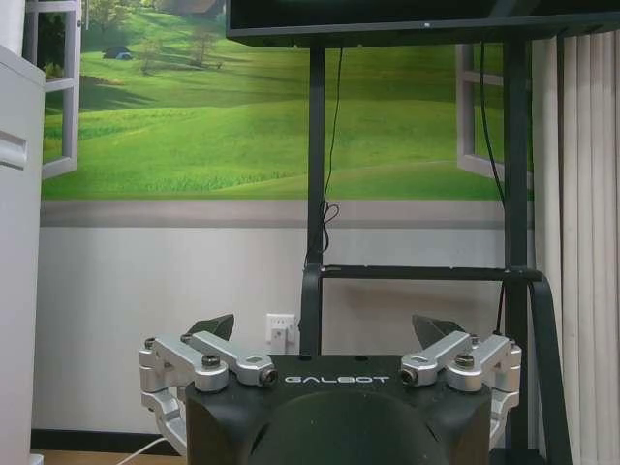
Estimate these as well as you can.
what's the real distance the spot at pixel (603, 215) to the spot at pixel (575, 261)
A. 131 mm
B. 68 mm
A
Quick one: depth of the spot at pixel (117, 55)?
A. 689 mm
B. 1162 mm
B
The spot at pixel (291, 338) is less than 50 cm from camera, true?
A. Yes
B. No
B
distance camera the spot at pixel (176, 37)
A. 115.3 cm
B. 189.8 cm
A
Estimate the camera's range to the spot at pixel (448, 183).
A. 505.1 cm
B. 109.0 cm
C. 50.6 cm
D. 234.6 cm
B
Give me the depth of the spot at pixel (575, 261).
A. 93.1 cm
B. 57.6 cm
A
